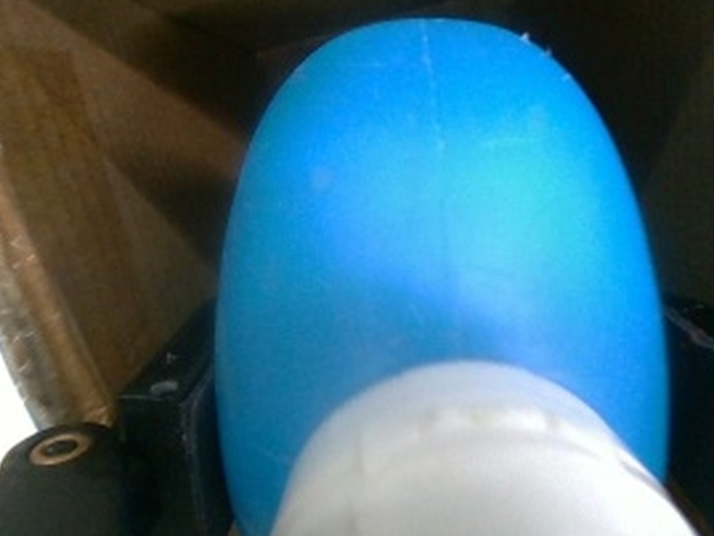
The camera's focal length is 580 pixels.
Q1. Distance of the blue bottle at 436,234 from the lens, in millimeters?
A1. 65mm

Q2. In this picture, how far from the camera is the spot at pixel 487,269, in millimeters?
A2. 65mm

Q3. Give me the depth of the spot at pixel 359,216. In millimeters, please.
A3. 67mm

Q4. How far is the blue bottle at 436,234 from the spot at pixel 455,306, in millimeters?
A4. 8mm

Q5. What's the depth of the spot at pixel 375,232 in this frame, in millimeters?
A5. 67mm

